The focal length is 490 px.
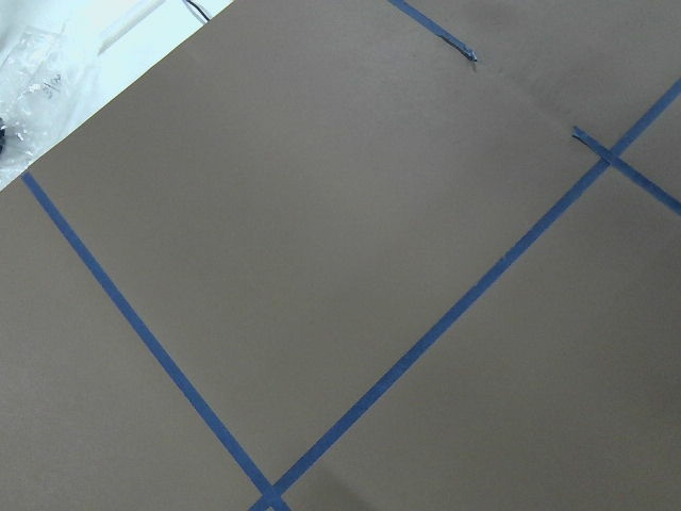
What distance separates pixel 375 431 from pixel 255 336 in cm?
12.5

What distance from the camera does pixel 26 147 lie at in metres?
0.604

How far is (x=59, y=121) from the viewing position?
0.615 meters

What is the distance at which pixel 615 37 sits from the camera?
46.8cm

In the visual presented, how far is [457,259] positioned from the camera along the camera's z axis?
421 mm

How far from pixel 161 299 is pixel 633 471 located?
1.309ft

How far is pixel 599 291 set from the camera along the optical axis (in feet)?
1.312

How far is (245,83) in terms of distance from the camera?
0.498 metres

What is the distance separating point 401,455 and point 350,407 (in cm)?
5.3

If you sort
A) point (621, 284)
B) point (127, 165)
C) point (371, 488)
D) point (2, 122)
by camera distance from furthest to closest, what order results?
point (2, 122), point (127, 165), point (621, 284), point (371, 488)

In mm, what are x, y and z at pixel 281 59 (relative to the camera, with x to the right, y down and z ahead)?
(-60, -202, 502)

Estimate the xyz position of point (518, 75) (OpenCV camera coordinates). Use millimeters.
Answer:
(168, -173, 467)

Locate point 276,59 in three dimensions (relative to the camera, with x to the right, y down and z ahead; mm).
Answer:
(-66, -203, 503)

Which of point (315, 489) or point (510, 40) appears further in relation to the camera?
point (510, 40)

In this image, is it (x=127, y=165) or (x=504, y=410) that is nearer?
(x=504, y=410)

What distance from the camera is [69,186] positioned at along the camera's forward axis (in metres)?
0.484

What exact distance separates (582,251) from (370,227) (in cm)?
17.8

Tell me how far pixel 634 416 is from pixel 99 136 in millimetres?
537

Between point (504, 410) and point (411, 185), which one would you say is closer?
point (504, 410)

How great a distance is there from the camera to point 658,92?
0.446 metres

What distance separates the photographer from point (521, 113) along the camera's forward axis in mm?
455

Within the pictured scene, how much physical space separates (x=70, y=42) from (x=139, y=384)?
0.495 m

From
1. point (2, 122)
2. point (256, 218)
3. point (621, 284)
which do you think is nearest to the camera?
point (621, 284)
